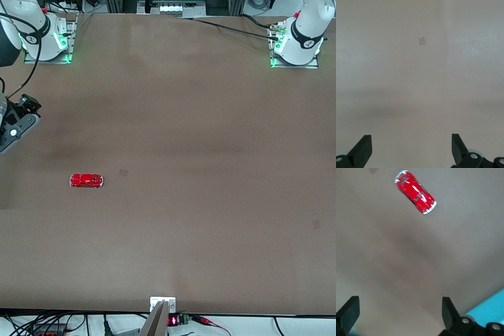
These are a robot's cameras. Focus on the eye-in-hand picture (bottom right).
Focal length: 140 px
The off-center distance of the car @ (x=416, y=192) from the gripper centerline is 0.9 in to the right.
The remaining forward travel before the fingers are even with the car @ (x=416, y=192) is 7.7 in.
